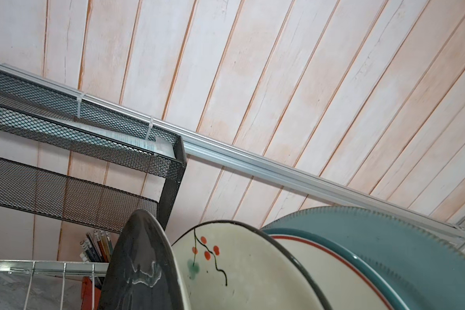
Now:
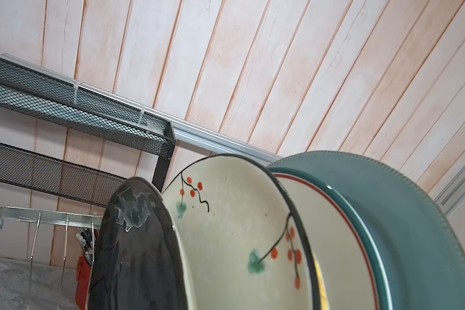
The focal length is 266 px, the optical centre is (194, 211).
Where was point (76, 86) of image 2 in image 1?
[80, 99]
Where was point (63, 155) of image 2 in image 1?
[68, 167]
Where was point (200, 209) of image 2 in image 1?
[215, 278]
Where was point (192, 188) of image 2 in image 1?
[206, 249]
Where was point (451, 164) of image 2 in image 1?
out of view
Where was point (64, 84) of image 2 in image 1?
[67, 97]
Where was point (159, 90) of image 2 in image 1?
[169, 99]
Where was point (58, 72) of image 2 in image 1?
[61, 82]
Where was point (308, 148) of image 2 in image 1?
[329, 162]
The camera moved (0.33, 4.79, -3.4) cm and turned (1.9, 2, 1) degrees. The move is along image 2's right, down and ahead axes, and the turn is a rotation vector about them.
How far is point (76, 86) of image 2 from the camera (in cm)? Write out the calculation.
Same point in image 1: (80, 99)
Lens distortion: small, but non-square pixels can throw off triangulation
Depth ≈ 42.3 cm
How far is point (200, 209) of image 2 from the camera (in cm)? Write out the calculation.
Same point in image 1: (215, 278)
Lens distortion: small, but non-square pixels can throw off triangulation
Depth ≈ 20.5 cm
